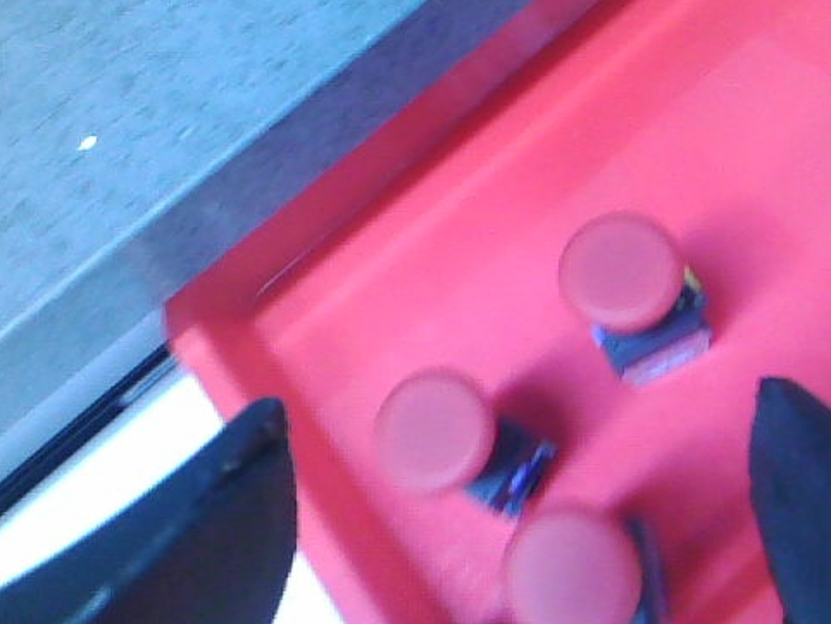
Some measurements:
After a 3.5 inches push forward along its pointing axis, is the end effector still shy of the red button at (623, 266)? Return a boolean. True
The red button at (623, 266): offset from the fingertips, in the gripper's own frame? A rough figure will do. Right: 3 centimetres / down: 3 centimetres / forward: 14 centimetres
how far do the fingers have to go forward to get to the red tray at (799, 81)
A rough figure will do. 25 centimetres
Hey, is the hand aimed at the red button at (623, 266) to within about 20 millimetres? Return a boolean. False
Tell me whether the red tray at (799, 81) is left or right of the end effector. Right
